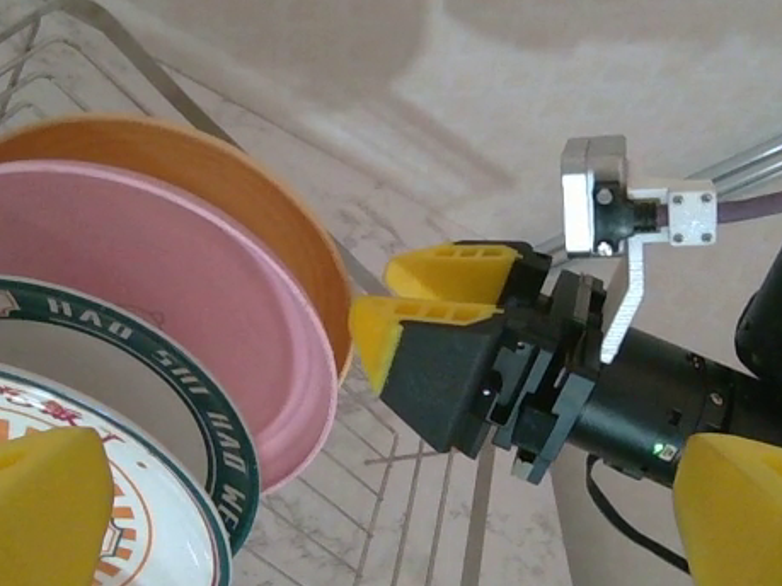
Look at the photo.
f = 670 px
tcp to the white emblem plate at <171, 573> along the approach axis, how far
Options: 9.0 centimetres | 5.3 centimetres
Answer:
9.0 centimetres
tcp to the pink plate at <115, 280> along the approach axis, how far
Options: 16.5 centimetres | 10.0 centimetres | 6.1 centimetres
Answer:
16.5 centimetres
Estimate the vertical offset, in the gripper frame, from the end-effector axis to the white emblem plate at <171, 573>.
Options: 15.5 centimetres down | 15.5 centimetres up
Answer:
15.5 centimetres down
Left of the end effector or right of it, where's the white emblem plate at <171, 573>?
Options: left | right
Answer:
left
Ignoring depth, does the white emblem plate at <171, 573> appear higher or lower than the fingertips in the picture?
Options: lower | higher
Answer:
lower
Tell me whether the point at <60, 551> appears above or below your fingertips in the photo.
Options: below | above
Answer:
below
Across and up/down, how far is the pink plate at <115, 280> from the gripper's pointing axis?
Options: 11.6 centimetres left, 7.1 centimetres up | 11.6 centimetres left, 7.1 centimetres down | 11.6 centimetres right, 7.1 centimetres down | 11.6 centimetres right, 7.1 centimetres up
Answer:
11.6 centimetres left, 7.1 centimetres down
